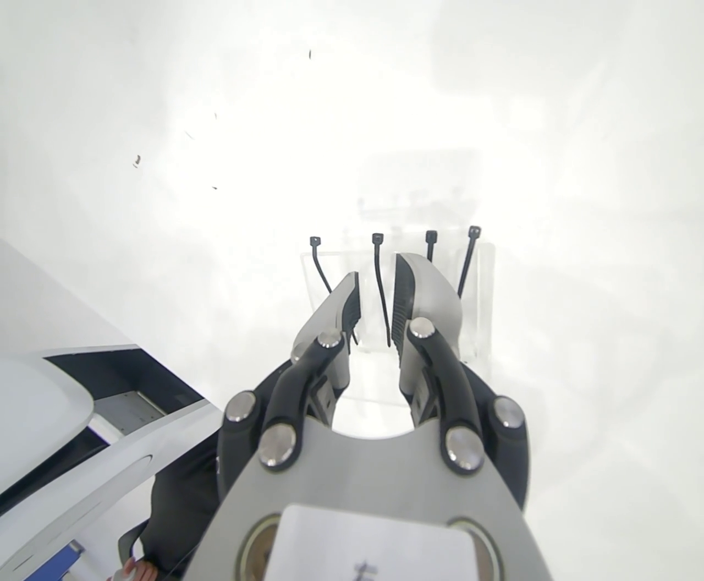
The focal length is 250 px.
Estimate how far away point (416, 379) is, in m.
0.082
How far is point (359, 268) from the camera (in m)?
0.166
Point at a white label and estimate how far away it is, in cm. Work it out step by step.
Location: (319, 543)
Endpoints: (274, 542), (472, 542)
Size in the image = 472 - 274 = 198 px
True size: about 3.5 cm
Depth = focal length * true size / size in the image = 250 * 3.5 / 198 = 4.4 cm
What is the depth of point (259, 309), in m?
0.206
